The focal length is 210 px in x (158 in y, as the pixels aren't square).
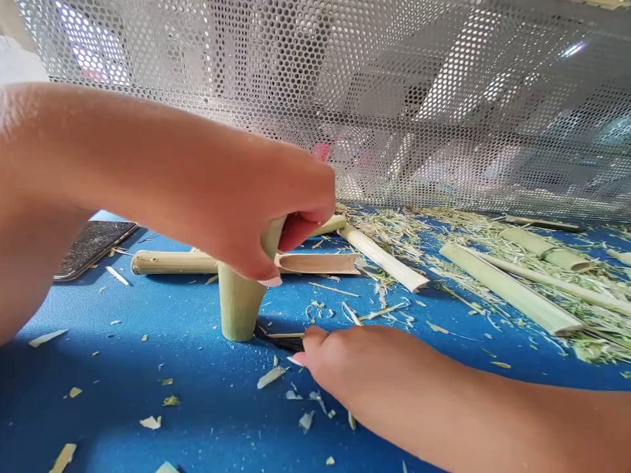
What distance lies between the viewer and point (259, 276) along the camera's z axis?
98 mm

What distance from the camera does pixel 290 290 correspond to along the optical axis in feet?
0.83

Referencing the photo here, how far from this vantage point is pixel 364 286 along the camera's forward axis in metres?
0.29

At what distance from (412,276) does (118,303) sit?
34.3 centimetres

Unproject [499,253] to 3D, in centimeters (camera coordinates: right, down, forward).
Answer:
(35.8, 4.5, 48.5)

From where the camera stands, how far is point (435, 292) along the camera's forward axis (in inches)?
12.41

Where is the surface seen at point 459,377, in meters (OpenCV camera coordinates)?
(0.072, 0.096, 0.121)

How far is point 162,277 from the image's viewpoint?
226mm

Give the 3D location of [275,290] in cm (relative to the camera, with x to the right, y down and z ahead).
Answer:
(-5.0, 8.7, 24.8)

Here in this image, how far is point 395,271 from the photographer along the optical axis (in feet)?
1.02

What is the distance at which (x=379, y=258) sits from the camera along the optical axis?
33.6cm

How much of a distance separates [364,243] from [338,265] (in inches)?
3.31

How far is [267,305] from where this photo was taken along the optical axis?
0.733 ft

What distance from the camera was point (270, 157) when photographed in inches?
2.61
